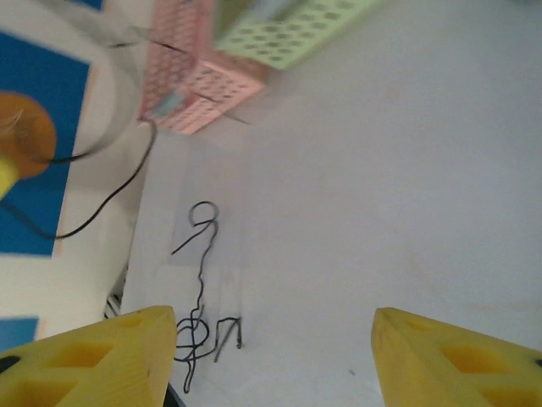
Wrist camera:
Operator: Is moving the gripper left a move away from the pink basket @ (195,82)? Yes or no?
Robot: No.
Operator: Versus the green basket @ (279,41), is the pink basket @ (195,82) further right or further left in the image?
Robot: left
